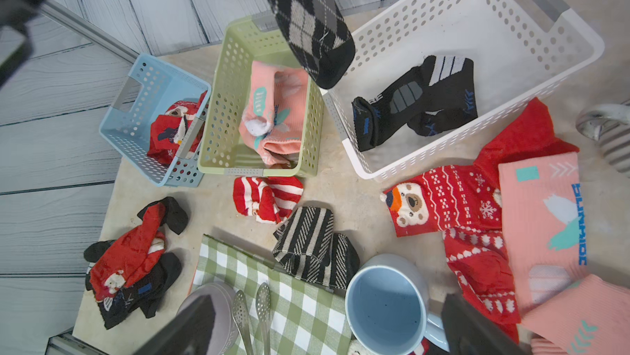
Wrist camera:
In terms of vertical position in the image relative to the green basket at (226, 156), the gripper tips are further down.
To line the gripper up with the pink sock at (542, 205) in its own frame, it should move 0.24 meters right and 0.07 meters down.
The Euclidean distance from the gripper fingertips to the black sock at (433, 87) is 0.34 meters.
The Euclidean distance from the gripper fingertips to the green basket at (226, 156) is 0.43 meters.
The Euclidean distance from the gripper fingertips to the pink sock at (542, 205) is 0.30 meters.
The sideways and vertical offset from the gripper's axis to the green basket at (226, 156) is 0.21 meters left and 0.11 meters down.
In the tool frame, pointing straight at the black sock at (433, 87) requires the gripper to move up.
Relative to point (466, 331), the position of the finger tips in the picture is higher.
